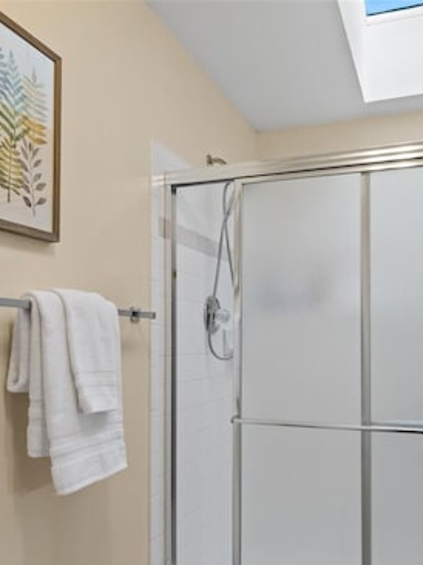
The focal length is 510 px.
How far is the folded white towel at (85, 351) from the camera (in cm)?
132.7
